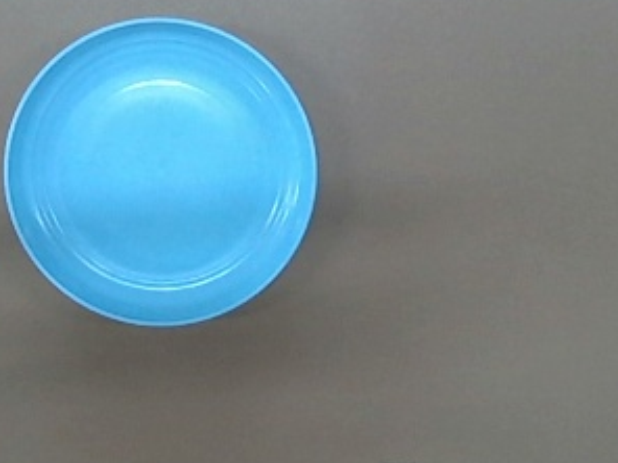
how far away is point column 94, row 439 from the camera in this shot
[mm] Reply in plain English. About 559 mm.
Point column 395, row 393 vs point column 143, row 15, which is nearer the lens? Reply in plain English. Point column 143, row 15 is the nearer one.
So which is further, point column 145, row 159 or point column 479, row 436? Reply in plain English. Point column 479, row 436, I'd say.
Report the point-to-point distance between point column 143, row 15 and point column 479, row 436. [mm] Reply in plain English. Around 372 mm.
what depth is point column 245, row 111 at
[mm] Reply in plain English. It's 516 mm away.
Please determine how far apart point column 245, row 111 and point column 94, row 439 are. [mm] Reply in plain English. Straight line: 251 mm.
